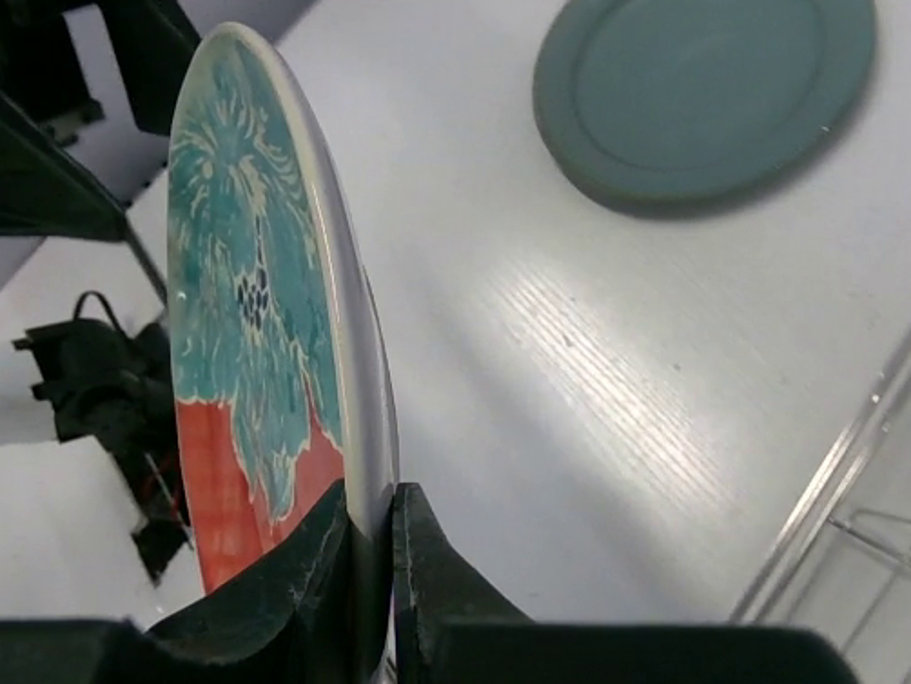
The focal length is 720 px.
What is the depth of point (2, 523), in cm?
71.9
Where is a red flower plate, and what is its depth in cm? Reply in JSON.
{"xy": [244, 283], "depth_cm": 23.6}
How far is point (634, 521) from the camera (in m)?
0.46
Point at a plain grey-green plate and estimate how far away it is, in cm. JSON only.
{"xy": [697, 75], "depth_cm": 48.6}
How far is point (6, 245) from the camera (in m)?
0.75
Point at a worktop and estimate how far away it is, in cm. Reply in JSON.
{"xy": [570, 392], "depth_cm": 49.5}
